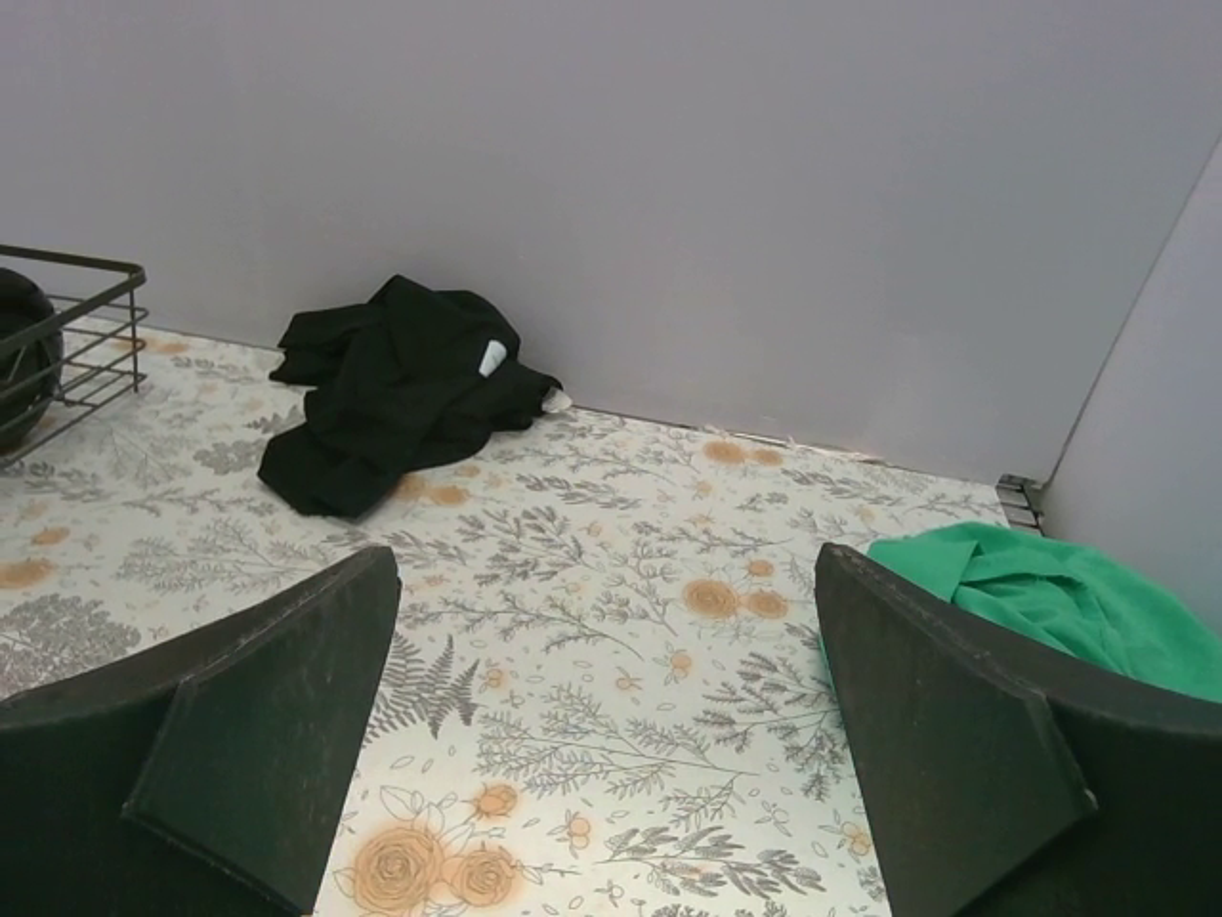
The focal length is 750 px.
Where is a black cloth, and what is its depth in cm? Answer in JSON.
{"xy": [401, 402], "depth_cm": 61.1}
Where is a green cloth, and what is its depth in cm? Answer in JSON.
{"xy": [1058, 593], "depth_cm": 43.7}
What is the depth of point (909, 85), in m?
0.574
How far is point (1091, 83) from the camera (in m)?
0.548
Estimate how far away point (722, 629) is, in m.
0.502
